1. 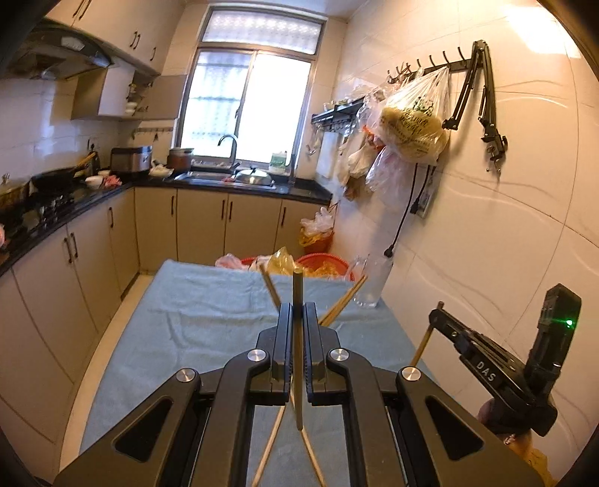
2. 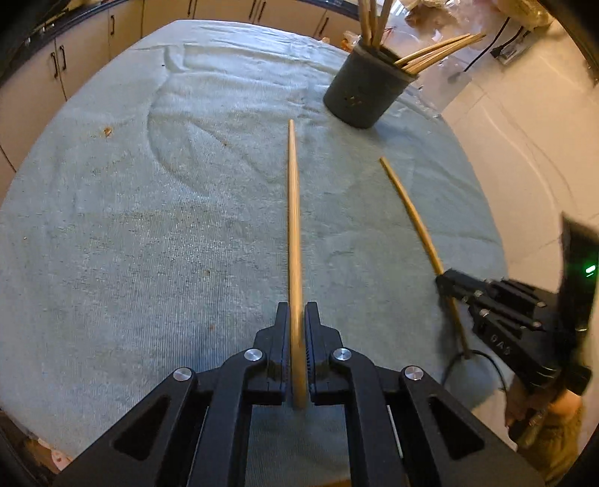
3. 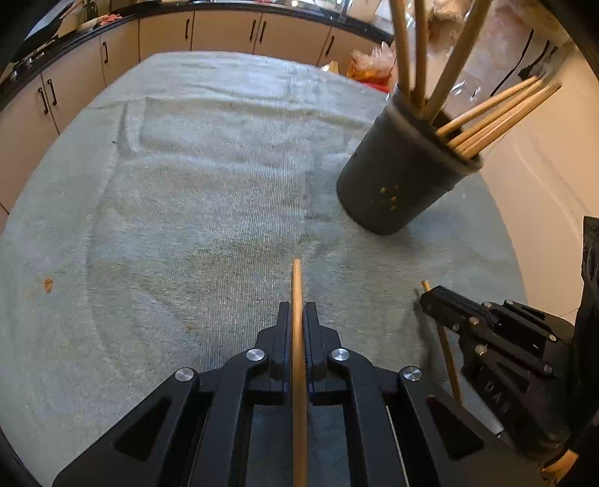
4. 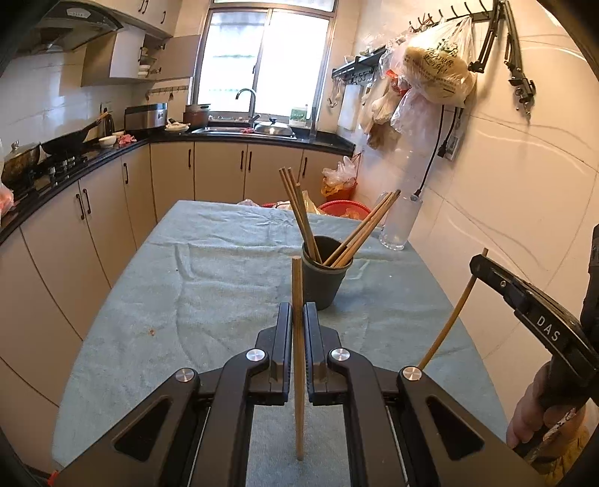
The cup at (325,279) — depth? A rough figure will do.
Its depth is about 13 inches.

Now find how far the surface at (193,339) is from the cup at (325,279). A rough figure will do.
Straight line: 8 inches.

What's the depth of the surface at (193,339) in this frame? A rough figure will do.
Roughly 11 inches from the viewpoint.

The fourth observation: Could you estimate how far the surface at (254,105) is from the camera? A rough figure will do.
Roughly 67 inches from the viewpoint.

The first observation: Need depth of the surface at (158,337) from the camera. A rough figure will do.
15 inches from the camera.

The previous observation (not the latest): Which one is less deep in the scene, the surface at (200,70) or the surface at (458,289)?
It looks like the surface at (458,289) is nearer.

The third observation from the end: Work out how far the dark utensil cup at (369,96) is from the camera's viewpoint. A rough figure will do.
Its depth is about 8 inches.

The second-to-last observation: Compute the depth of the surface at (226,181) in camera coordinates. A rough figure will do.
Somewhere near 7 inches.

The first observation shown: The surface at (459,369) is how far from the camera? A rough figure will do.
The camera is 18 inches from the surface at (459,369).

